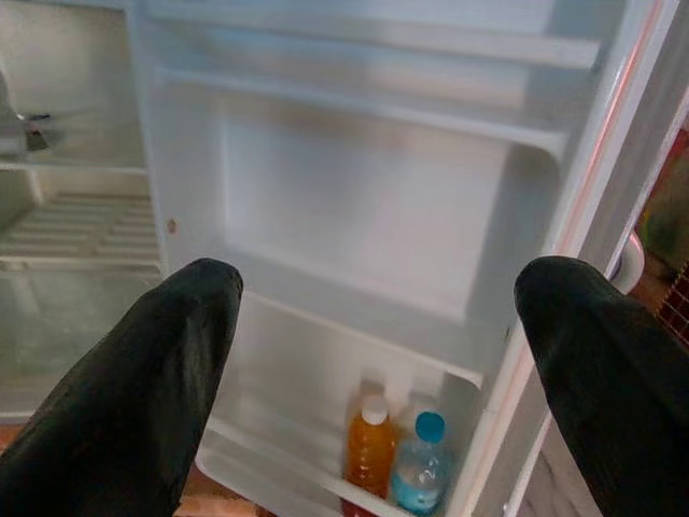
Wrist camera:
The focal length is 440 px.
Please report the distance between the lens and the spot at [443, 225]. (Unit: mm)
370 millimetres.
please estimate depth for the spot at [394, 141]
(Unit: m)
0.355 metres.
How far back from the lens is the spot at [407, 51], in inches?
11.0 inches.
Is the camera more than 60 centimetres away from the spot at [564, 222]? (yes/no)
No.
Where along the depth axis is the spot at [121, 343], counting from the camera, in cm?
6.5 centimetres.
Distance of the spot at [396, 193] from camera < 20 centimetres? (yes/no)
No.
